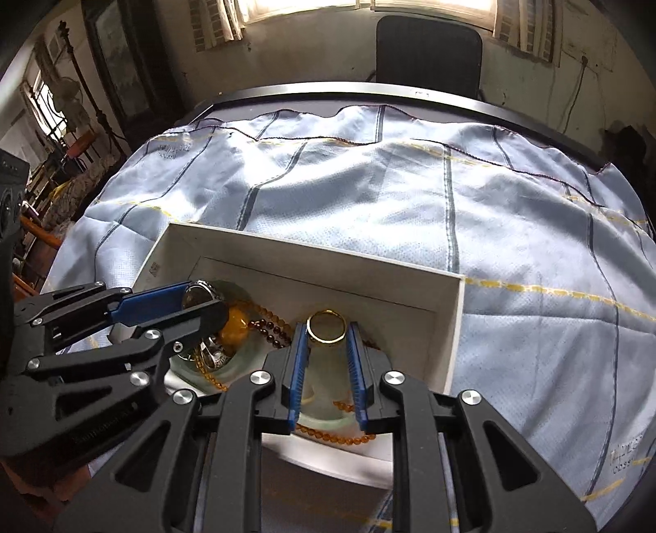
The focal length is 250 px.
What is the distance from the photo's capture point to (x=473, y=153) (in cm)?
23.1

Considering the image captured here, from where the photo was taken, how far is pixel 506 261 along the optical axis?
0.147 meters

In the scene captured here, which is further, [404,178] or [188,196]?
[188,196]

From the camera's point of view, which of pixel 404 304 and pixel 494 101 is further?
pixel 494 101

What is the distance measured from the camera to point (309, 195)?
203 millimetres

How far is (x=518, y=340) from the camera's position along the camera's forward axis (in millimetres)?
117

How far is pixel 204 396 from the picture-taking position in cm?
7.1

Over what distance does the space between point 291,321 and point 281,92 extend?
1.361 ft

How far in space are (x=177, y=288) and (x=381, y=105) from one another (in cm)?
32.5

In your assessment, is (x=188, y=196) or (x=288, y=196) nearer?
(x=288, y=196)

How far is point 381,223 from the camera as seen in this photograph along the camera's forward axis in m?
0.187

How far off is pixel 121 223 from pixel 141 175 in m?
0.143

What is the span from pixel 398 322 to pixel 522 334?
0.084 meters

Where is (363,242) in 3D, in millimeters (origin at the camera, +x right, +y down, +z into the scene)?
(26, -18, 175)

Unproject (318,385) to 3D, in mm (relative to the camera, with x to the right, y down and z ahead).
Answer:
(-3, 62, 124)

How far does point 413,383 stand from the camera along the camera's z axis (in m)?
0.074

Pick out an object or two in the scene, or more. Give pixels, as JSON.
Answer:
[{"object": "gold ring", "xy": [326, 326]}, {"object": "silver ring", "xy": [199, 291]}]

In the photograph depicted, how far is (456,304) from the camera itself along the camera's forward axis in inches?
3.85
